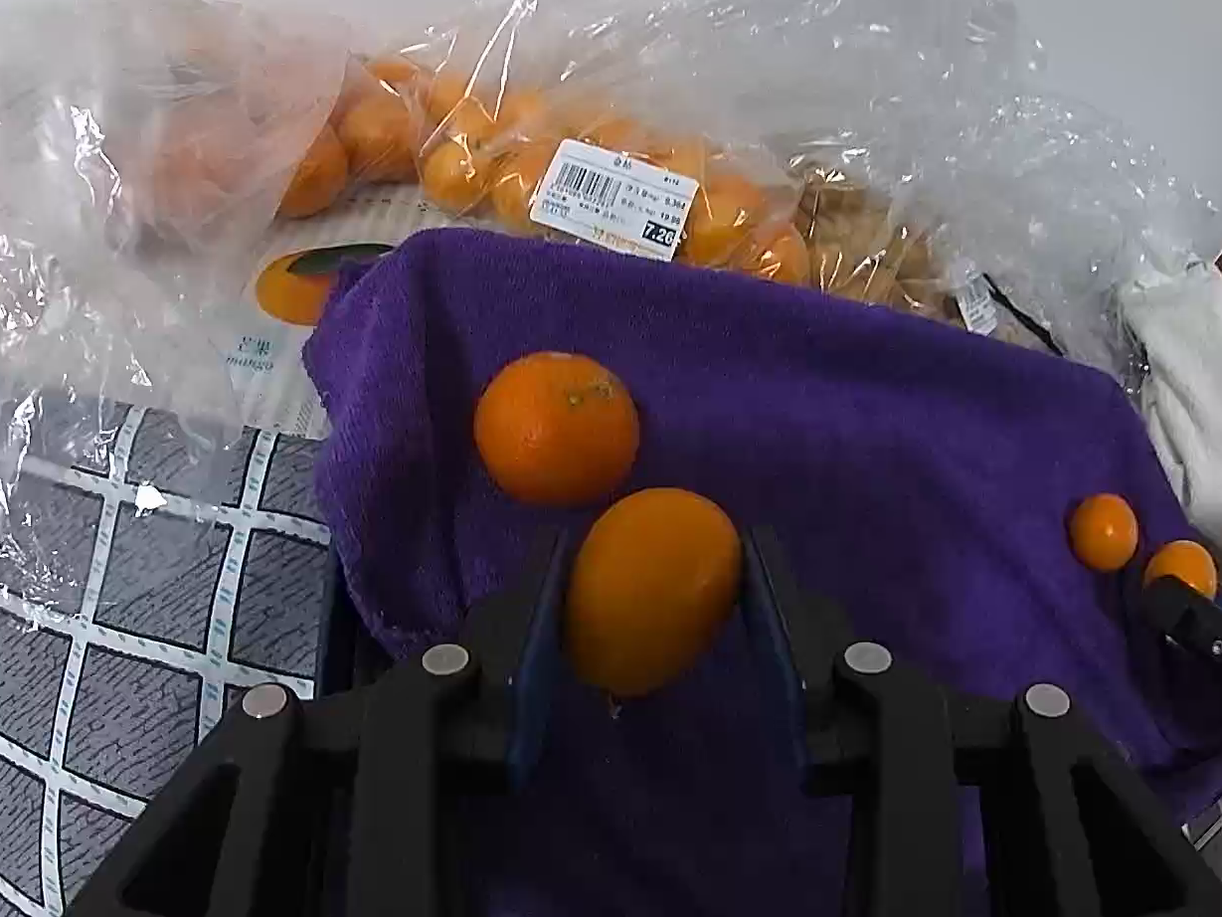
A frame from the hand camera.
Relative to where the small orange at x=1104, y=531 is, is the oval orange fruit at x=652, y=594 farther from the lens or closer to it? closer
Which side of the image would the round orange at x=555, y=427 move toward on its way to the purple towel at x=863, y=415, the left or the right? right
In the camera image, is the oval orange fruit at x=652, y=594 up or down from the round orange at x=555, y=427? down
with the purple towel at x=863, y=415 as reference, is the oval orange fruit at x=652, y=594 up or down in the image down
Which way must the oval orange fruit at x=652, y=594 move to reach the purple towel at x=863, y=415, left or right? right
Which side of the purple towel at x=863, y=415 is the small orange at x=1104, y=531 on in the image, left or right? right
